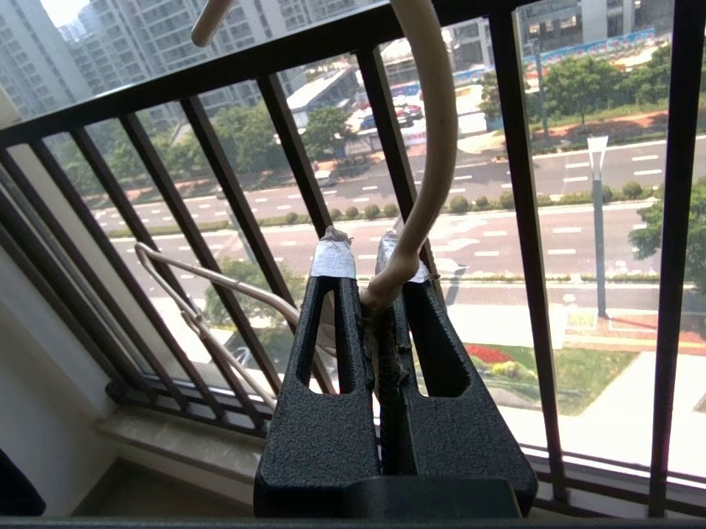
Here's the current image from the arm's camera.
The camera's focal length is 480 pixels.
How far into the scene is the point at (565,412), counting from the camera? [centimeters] 72.9 centimetres
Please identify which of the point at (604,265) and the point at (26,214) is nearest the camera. The point at (604,265)
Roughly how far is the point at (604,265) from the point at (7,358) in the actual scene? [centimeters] 127.9 centimetres
